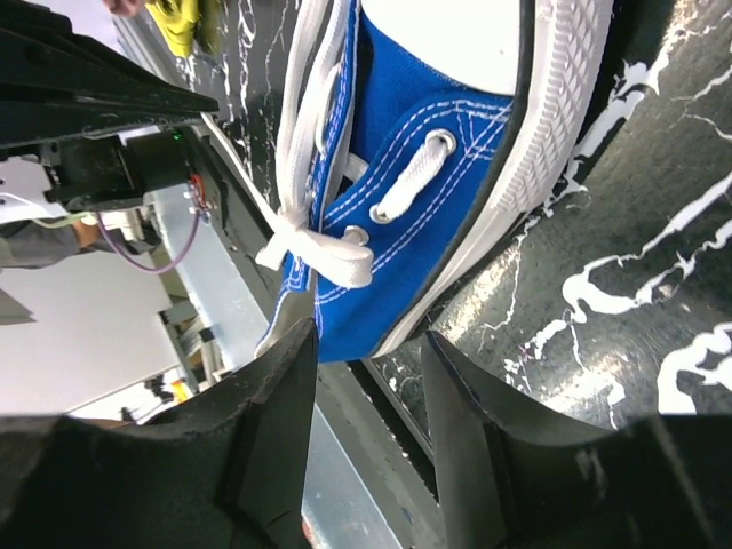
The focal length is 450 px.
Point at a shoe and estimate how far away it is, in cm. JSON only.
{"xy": [430, 132], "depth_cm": 13.6}
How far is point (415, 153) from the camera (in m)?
0.138
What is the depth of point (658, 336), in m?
0.143
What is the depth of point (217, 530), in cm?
6.6
